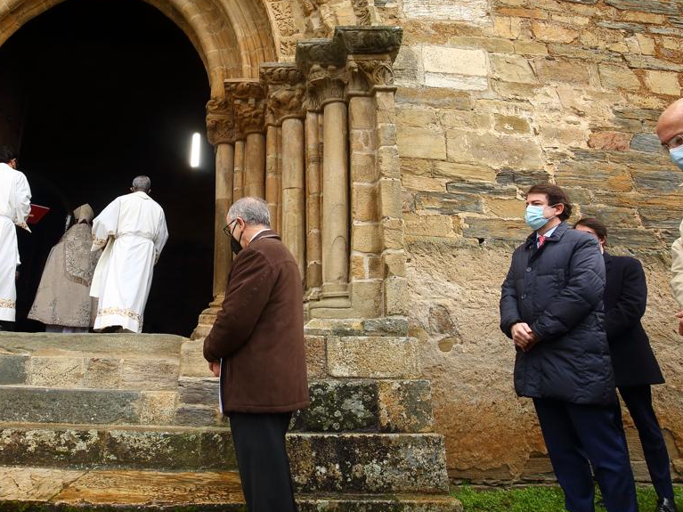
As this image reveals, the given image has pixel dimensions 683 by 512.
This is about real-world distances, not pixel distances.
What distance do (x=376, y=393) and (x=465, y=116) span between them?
2961 millimetres

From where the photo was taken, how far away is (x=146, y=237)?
535 cm

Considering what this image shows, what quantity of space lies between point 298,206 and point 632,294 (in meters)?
2.44

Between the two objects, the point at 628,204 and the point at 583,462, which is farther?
the point at 628,204

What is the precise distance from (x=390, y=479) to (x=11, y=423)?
7.82ft

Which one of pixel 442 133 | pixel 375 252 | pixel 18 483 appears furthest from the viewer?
pixel 442 133

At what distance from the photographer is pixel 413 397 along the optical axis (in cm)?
334

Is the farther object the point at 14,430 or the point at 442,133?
the point at 442,133

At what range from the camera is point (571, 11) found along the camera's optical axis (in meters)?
5.88

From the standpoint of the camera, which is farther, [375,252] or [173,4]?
[173,4]

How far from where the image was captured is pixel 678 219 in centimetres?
538

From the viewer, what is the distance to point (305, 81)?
4.77 metres

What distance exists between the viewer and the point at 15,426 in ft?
10.4

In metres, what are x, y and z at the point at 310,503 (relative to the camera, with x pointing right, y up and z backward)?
(-0.16, -1.19, -2.69)

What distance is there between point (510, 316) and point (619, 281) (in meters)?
1.09

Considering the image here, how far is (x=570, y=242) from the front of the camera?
3.14 meters

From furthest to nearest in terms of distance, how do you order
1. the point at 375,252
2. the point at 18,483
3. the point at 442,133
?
the point at 442,133 > the point at 375,252 > the point at 18,483

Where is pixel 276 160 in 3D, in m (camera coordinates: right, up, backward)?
(-0.60, 0.85, -4.98)

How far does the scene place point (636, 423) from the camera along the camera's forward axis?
377 centimetres

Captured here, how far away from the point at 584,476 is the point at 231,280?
2.05m

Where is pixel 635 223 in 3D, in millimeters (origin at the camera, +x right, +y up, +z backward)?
(2566, 284, -5303)

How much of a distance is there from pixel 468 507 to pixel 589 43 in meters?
4.57

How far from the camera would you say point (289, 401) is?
2.27 metres
